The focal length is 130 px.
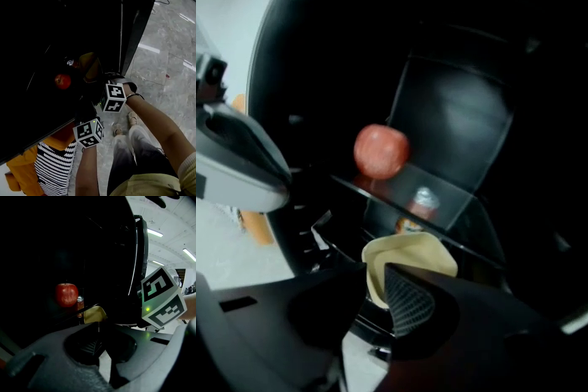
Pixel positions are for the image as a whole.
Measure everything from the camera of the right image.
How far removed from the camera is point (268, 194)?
55 millimetres

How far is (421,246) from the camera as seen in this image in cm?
27.2

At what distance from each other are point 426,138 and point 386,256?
0.923 feet

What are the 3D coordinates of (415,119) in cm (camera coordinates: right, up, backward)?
(6.2, 18.8, -29.1)

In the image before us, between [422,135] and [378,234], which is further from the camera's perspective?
[378,234]

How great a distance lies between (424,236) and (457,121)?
0.268 meters

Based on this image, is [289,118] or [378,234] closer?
[289,118]

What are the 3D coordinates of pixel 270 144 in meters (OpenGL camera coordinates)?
(-0.109, 0.049, -0.081)

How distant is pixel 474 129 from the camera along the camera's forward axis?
0.251 m

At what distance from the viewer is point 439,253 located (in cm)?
24.9

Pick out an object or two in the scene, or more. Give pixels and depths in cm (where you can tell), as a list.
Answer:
- small drink can [423, 201]: 23.4 cm
- pale cream container [407, 253]: 25.2 cm
- clear glass shelf [454, 226]

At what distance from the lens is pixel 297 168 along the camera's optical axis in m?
0.154

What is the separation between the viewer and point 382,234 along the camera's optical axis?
0.449 metres

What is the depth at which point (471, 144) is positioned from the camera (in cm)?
26.6

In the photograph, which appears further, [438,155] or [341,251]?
[438,155]

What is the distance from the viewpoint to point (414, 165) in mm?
330

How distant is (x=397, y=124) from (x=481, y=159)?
22.1 cm

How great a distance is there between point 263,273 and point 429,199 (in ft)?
2.595
